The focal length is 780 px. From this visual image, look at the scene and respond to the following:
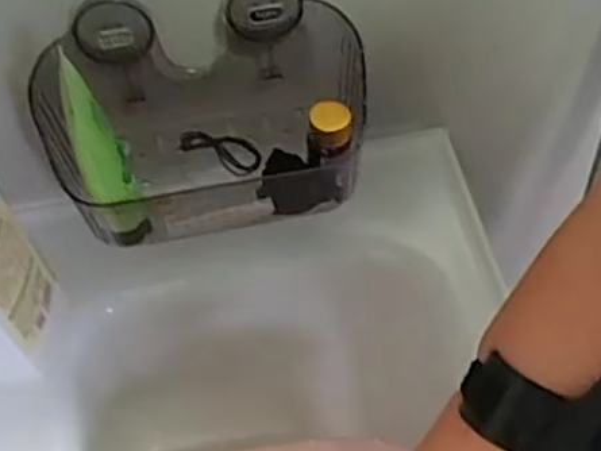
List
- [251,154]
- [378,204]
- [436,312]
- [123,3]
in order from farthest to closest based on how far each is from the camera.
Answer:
[378,204] > [436,312] > [251,154] > [123,3]

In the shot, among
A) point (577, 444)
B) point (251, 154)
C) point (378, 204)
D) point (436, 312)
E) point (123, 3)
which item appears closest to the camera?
point (577, 444)

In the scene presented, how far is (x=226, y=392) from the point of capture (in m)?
0.674

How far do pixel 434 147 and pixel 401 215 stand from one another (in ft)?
0.250

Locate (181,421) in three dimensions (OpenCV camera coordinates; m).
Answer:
(-0.104, 0.172, 0.675)

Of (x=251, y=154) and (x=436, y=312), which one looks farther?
(x=436, y=312)

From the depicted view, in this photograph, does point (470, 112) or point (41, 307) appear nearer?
point (41, 307)

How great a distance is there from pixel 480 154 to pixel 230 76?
0.873 ft

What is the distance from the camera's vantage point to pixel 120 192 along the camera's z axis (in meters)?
0.518

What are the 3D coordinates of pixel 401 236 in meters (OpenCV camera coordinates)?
(0.102, 0.012, 0.785)

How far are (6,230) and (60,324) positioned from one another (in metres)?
0.128

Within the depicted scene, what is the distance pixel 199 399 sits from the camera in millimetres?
671

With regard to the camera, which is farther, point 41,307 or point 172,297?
point 172,297

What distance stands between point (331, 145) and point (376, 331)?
19.1 cm

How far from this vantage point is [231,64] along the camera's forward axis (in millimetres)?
619

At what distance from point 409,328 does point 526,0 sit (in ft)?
0.969

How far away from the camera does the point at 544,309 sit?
0.360m

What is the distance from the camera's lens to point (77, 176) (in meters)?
0.518

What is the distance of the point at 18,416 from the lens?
0.635 meters

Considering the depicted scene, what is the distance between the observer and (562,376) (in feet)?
1.158

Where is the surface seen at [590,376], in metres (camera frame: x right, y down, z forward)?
(0.131, 0.068, 0.346)

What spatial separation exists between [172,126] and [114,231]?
5.02 inches

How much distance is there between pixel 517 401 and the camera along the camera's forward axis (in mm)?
361
